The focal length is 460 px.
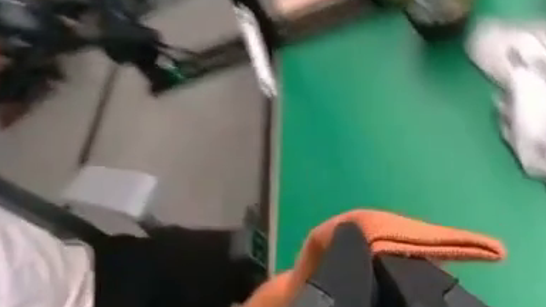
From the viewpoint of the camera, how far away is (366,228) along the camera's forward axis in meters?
0.10

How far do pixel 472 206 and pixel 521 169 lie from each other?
72 mm

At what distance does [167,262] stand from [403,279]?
83.9 centimetres

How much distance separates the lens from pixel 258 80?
88.1 centimetres

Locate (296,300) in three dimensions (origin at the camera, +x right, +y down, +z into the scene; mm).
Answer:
(4, 22, 68)

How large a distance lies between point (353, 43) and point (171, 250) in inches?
19.83

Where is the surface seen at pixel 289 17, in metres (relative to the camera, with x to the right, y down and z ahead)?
(0.035, -0.264, 0.902)

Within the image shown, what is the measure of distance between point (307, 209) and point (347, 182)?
0.07 meters

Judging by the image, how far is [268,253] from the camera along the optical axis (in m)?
0.60

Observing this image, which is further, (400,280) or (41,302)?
(41,302)

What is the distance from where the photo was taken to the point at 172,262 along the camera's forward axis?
2.824 ft

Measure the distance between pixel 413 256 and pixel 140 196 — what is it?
81.2 centimetres

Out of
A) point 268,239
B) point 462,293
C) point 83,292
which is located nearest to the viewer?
point 462,293

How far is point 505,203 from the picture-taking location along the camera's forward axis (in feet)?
1.63

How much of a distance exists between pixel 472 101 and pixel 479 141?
69mm

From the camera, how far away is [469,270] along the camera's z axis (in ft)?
1.55

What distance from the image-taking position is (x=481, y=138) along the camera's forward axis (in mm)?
562

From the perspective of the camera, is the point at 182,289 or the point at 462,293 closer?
the point at 462,293

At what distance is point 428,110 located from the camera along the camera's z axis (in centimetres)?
62.9

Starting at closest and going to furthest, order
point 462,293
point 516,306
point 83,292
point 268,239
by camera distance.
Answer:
point 462,293, point 516,306, point 268,239, point 83,292

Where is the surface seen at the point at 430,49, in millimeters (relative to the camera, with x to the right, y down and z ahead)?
(246, -163, 698)

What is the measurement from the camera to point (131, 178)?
0.90 m

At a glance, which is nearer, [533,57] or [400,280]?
[400,280]
